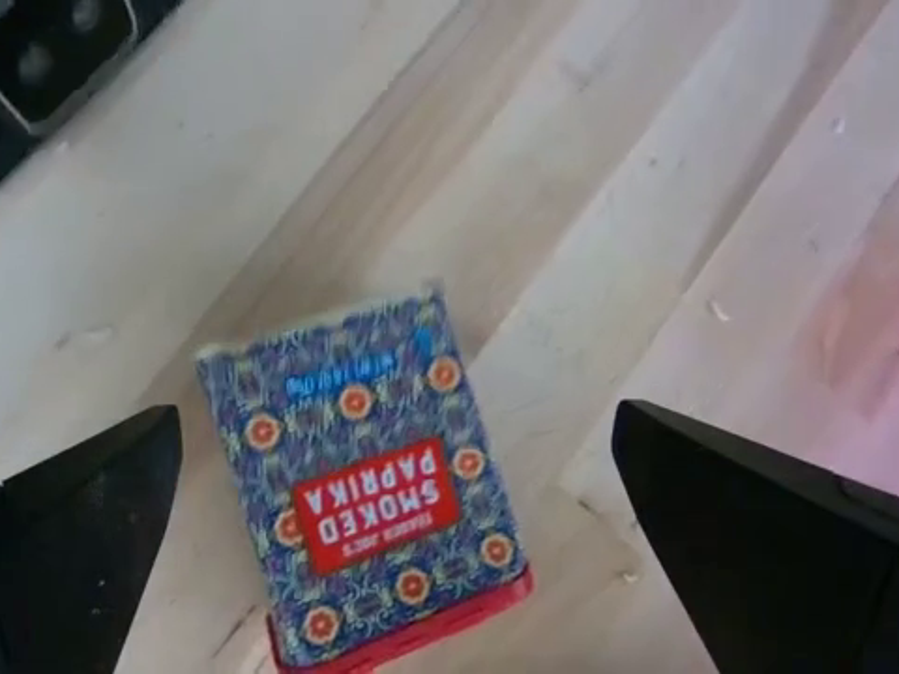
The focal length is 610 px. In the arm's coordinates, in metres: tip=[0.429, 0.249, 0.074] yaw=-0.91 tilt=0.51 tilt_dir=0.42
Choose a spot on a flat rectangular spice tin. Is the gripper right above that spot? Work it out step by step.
Flat rectangular spice tin: pixel (368, 489)
Going straight down, the gripper lands at: (381, 435)
Offset right in the image ≈ -0.003 m
Offset up in the image ≈ -0.013 m
Image right, in the arm's axes = (cos(yaw), sin(yaw)) = (cos(-0.91), sin(-0.91)) = (0.614, -0.790)
Image up, in the arm's axes = (-sin(yaw), cos(yaw)) = (0.790, 0.614)
Move = offset right × image right + offset up × image up = -0.003 × (0.614, -0.790) + (-0.013) × (0.790, 0.614) = (-0.012, -0.006) m
Target = tip + move = (0.429, 0.249) + (-0.012, -0.006) = (0.417, 0.243) m
Length of the move = √((-0.012)² + (-0.006)²) = 0.013 m
Lined up (within 0.02 m)? 0.013 < 0.02, so yes
